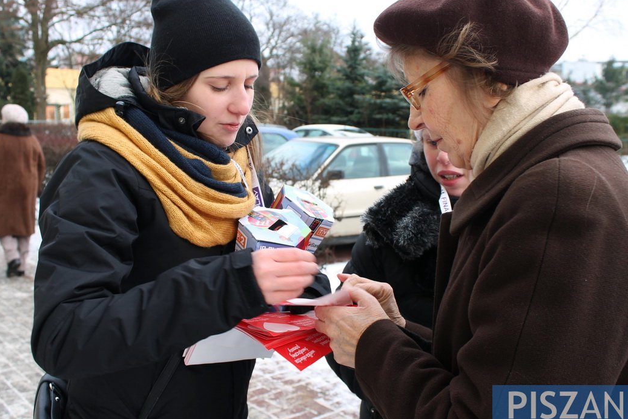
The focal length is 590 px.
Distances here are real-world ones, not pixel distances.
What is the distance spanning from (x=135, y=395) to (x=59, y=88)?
181ft

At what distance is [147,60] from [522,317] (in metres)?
1.42

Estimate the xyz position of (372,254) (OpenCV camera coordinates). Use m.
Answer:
(0.25, 0.19, 2.51)

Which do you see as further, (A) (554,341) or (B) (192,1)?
(B) (192,1)

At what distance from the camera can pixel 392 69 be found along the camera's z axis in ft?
5.66

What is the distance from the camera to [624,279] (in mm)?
1100

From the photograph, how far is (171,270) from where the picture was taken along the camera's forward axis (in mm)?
1447

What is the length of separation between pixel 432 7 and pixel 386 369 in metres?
0.87

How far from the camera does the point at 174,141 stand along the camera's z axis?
5.57 feet

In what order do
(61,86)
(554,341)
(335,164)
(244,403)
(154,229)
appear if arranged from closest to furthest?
(554,341) → (154,229) → (244,403) → (335,164) → (61,86)

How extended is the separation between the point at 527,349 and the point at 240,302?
0.65m

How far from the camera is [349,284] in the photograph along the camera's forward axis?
1.88 metres

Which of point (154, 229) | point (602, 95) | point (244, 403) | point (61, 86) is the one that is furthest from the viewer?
point (61, 86)

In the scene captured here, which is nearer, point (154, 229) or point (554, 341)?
point (554, 341)

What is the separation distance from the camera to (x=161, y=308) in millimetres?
1380

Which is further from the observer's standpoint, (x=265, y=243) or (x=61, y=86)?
(x=61, y=86)

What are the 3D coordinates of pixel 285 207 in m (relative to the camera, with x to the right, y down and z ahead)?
(-0.09, 0.00, 1.88)

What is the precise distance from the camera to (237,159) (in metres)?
2.03

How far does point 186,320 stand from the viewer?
138cm

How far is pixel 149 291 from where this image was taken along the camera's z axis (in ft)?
4.63

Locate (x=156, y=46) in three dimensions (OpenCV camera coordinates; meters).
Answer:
(-0.48, -0.50, 1.82)

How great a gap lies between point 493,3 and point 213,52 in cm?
83

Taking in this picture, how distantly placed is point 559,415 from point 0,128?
797cm
